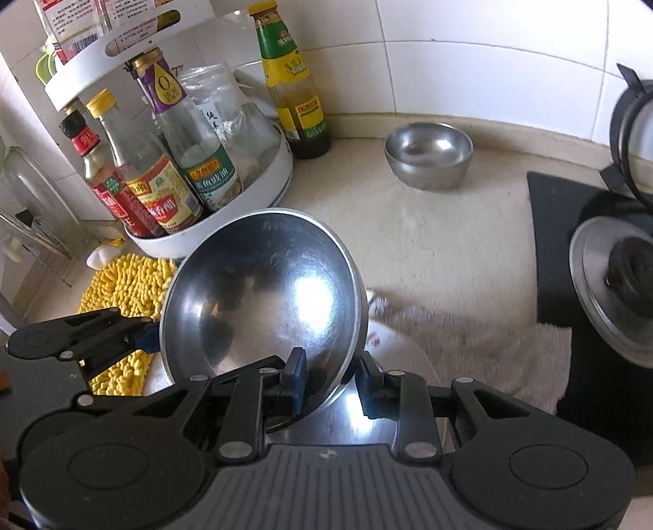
Find the distance between the white towel @ [486, 350] and the camera. In millimetres, please.

The white towel @ [486, 350] appears at a camera distance of 244 mm.

How distant is the white towel @ [486, 350] from the white plate @ [402, 358], in millimetres?

A straight line from the white plate @ [402, 358] to the white towel @ [486, 350] would be 85 mm long.

If you measured from the camera, would the spot at pixel [188, 54] or the white plate @ [402, 358] be closer?

Measured from the camera, the closer of the spot at pixel [188, 54] and the white plate @ [402, 358] is the white plate @ [402, 358].

